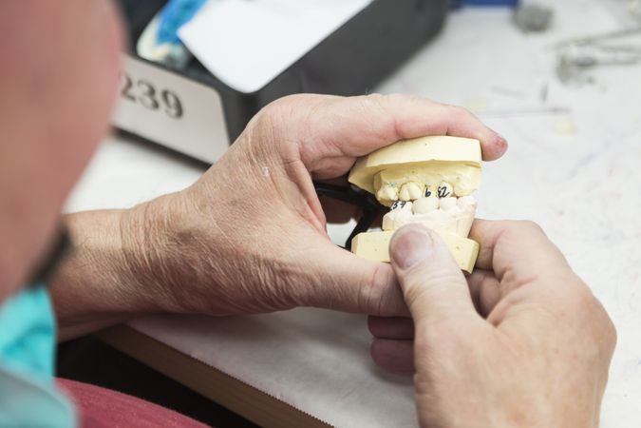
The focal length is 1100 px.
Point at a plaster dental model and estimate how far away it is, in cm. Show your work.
Pixel: (423, 192)
Edges: (354, 237), (480, 178)
Size in the image = √((480 - 354)² + (237 - 178)²) = 139 px
Physical size ≈ 5.4 cm
Distance from the camera = focal length × physical size / size in the image = 1100 × 5.4 / 139 = 42.7 cm
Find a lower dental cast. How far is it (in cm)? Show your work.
Pixel: (431, 208)
Edges: (391, 206), (475, 211)
Size in the image = √((475 - 391)² + (211 - 206)²) = 84 px
Physical size ≈ 3.2 cm
Distance from the camera = focal length × physical size / size in the image = 1100 × 3.2 / 84 = 41.9 cm
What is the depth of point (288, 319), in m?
0.475
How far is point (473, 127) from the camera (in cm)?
42.6
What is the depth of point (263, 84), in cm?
50.9
